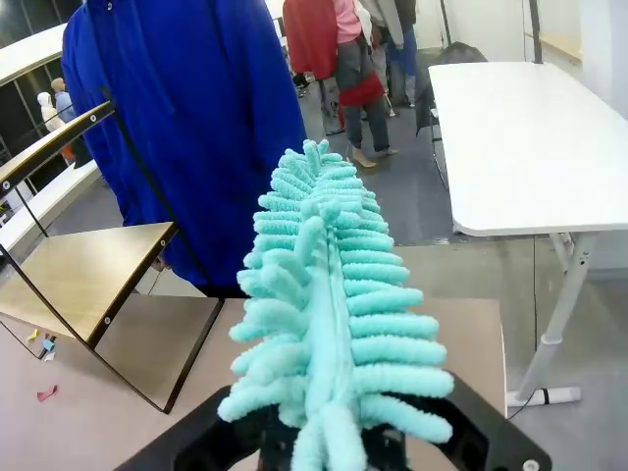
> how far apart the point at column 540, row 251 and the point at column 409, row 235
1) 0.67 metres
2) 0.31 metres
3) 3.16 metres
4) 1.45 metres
1
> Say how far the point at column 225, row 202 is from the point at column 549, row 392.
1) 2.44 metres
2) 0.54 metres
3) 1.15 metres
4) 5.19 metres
3
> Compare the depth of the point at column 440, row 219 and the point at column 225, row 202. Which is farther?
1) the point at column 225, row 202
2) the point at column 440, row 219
2
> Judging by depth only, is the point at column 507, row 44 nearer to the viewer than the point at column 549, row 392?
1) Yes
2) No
2
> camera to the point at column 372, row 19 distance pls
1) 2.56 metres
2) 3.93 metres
1
